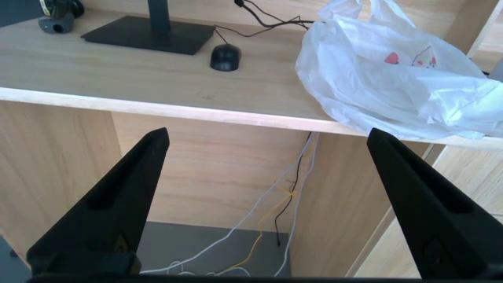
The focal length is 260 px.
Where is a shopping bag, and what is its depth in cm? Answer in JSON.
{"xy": [393, 71], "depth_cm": 24.9}
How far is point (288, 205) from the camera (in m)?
1.05
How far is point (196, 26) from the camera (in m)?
0.60
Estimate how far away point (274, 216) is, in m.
1.12
